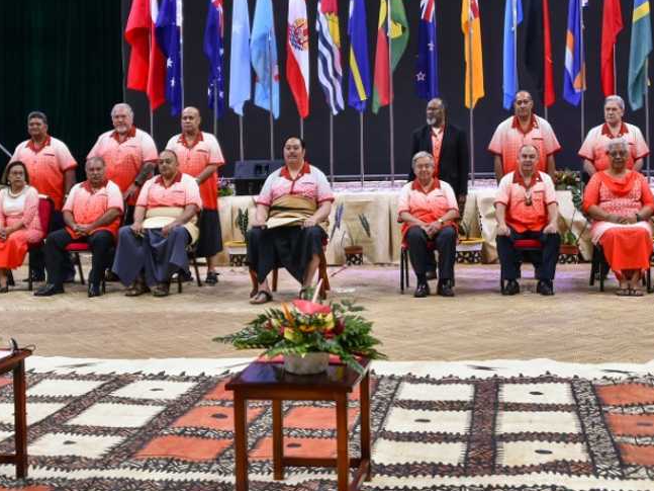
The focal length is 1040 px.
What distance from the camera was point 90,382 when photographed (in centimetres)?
488

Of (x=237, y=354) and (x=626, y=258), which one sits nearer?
(x=237, y=354)

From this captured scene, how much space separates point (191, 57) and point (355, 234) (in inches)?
188

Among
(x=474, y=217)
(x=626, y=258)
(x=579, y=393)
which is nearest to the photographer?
(x=579, y=393)

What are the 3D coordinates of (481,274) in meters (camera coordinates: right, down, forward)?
(1.37, 0.26, 9.20)

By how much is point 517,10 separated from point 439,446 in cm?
773

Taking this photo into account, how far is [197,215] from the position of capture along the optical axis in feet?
27.4

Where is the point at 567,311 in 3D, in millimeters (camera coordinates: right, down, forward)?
(1614, 440, 6983)

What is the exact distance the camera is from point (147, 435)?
12.9 ft

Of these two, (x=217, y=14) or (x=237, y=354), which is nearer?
(x=237, y=354)

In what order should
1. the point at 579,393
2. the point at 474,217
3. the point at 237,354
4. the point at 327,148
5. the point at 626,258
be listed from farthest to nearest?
the point at 327,148 → the point at 474,217 → the point at 626,258 → the point at 237,354 → the point at 579,393

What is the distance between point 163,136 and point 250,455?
10.5 metres

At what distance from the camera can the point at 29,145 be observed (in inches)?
354

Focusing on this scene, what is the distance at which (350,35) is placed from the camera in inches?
431

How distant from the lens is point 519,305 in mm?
7315

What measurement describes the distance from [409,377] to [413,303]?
271cm

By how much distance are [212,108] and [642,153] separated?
6380 millimetres

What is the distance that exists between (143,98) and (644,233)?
8085 millimetres

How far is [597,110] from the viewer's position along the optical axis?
1237 cm

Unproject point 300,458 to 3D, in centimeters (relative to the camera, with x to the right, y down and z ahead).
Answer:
(-9, 70, 345)

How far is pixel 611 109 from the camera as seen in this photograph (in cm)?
818

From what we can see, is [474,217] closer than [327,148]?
Yes

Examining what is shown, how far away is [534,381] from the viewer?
470 cm
